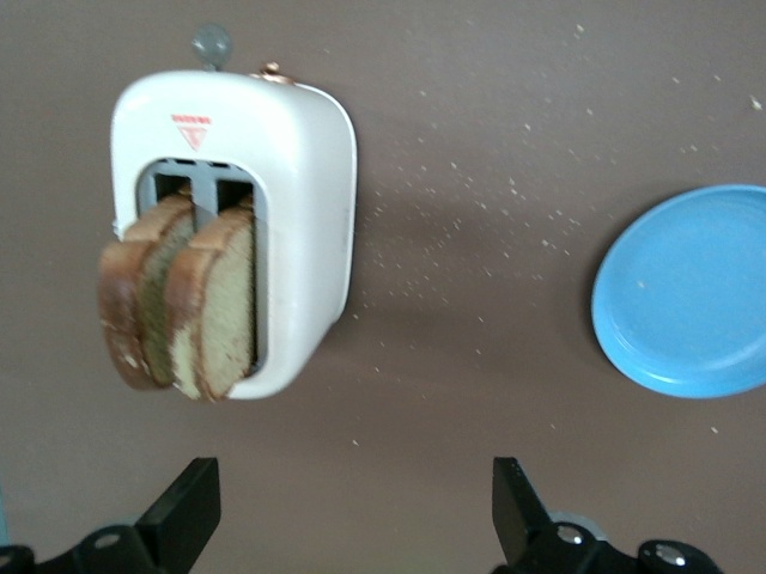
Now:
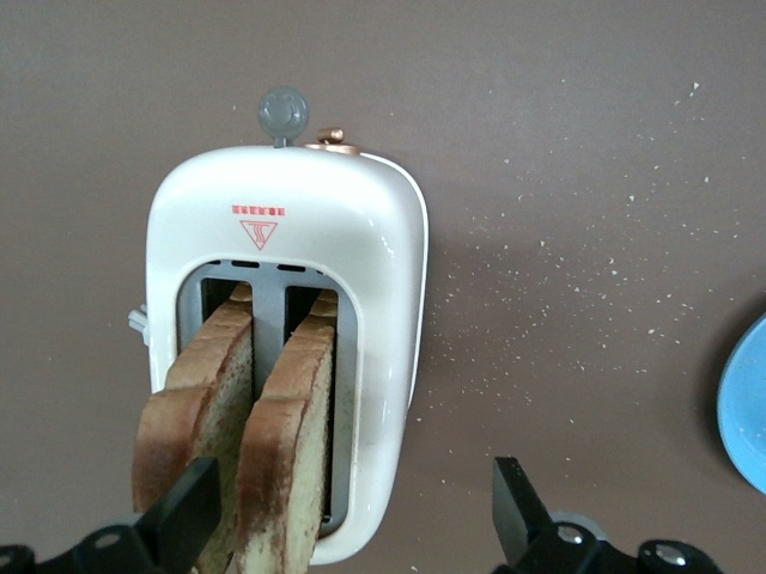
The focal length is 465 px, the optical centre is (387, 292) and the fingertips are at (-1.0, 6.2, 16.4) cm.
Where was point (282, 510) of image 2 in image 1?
[195, 315]
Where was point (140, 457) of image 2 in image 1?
[102, 281]
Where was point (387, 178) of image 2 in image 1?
[294, 97]
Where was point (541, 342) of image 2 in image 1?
[454, 251]
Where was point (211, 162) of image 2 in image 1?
[156, 82]
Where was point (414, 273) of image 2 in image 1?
[322, 176]
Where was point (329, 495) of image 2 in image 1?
[256, 345]
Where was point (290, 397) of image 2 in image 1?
[206, 247]
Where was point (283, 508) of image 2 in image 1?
[196, 315]
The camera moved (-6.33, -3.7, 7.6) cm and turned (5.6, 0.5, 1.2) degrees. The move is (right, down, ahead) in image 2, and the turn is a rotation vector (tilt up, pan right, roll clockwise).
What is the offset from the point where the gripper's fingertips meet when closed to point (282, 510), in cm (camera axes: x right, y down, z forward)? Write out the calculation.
In image 1: (195, 315)
Lens distortion: small
Corrected for the turn = (195, 315) rotated by (-5.6, -0.5, -1.2) degrees = (189, 365)
Shift in y = 365 - 510 = -145 px
Pixels from centre = 365 - 292 = 73 px
Depth = (focal length * move down - pixels from centre * move ahead) / shift = (465 * (-3.7) - 73 * 7.6) / (-145) = (-1720.5 - 554.8) / (-145) = -2275.3 / (-145) = 15.7 cm
Right of the camera = (x - centre x) * depth / focal length = (282 - 387) * 15.7 / 465 = -3.5 cm
Down from the camera = (y - centre y) * depth / focal length = (510 - 292) * 15.7 / 465 = 7.4 cm
Offset = (right, down, depth) - fingertips = (-3.5, 7.4, 15.7) - (-1.0, 6.2, 16.4) = (-2.5, 1.2, -0.7) cm
Would closing now pinch that exact spot? maybe
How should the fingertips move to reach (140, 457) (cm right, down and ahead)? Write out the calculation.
In image 1: (102, 281)
Lens distortion: small
Corrected for the turn = (102, 281) rotated by (-5.6, -0.5, -1.2) degrees = (96, 333)
Shift in y = 333 - 457 = -124 px
Pixels from centre = 333 - 292 = 41 px
Depth = (focal length * move down - pixels from centre * move ahead) / shift = (465 * (-3.7) - 41 * 7.6) / (-124) = (-1720.5 - 311.6) / (-124) = -2032.1 / (-124) = 16.4 cm
Right of the camera = (x - centre x) * depth / focal length = (140 - 387) * 16.4 / 465 = -8.7 cm
Down from the camera = (y - centre y) * depth / focal length = (457 - 292) * 16.4 / 465 = 5.8 cm
Offset = (right, down, depth) - fingertips = (-8.7, 5.8, 16.4) - (-1.0, 6.2, 16.4) = (-7.7, -0.4, 0.0) cm
Would closing now pinch that exact spot? no
